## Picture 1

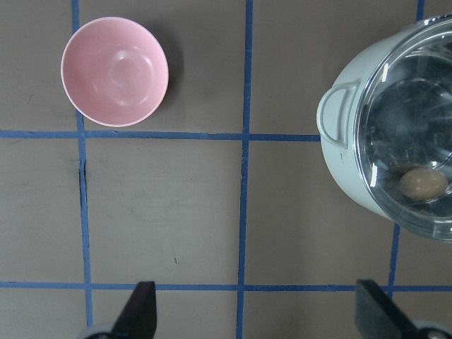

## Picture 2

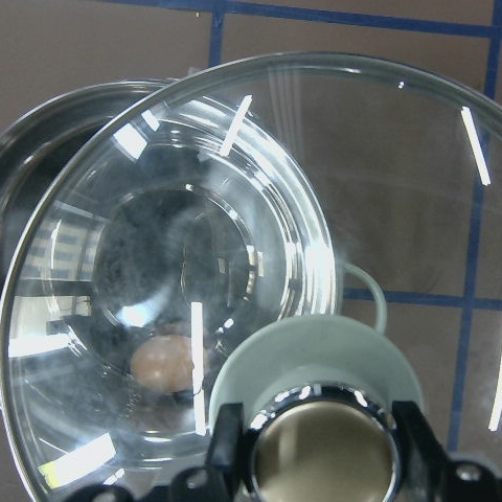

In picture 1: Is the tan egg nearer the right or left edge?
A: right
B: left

A

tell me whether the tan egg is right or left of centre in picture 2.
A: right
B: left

B

